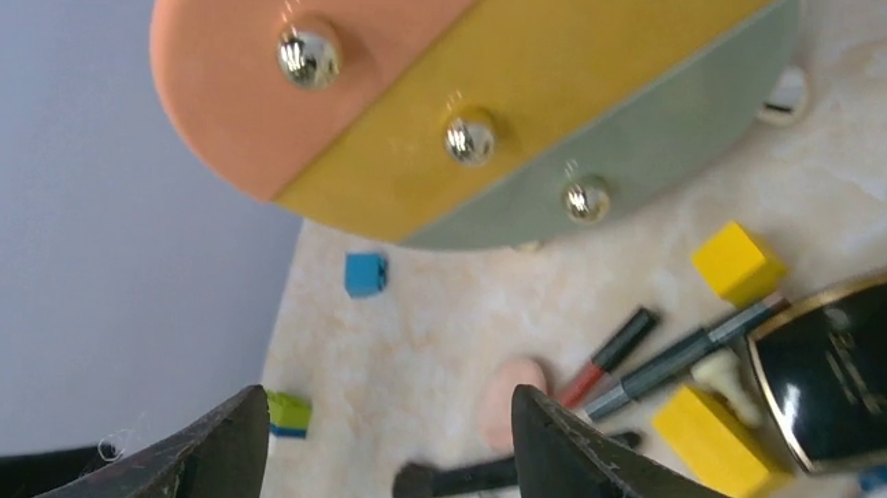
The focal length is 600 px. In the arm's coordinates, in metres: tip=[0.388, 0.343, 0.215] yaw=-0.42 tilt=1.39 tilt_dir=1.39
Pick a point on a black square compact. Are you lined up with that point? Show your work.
Black square compact: at (868, 362)
Going straight down, the gripper lands at: (714, 465)
Gap right in the image ≈ 0.061 m
Gap up in the image ≈ 0.030 m
Image right, in the arm's axes = (cos(yaw), sin(yaw)) = (cos(-0.42), sin(-0.42)) = (0.913, -0.408)
Image up, in the arm's axes = (-sin(yaw), cos(yaw)) = (0.408, 0.913)
Move = gap right · image right + gap up · image up = 0.061 · (0.913, -0.408) + 0.030 · (0.408, 0.913) = (0.068, 0.003) m
New position = tip + move = (0.388, 0.343) + (0.068, 0.003) = (0.456, 0.346) m
Length of the move = √(0.068² + 0.003²) = 0.068 m
Lined up (within 0.02 m)? 0.068 ≥ 0.02, so no
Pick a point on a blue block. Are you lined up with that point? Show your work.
Blue block: at (363, 262)
Going straight down, the gripper lands at: (714, 465)
Gap right in the image ≈ -0.258 m
Gap up in the image ≈ 0.202 m
Image right, in the arm's axes = (cos(yaw), sin(yaw)) = (cos(-0.42), sin(-0.42)) = (0.913, -0.408)
Image up, in the arm's axes = (-sin(yaw), cos(yaw)) = (0.408, 0.913)
Move = gap right · image right + gap up · image up = -0.258 · (0.913, -0.408) + 0.202 · (0.408, 0.913) = (-0.153, 0.290) m
New position = tip + move = (0.388, 0.343) + (-0.153, 0.290) = (0.235, 0.633) m
Length of the move = √((-0.153)² + 0.290²) = 0.328 m
Lined up (within 0.02 m)? 0.328 ≥ 0.02, so no
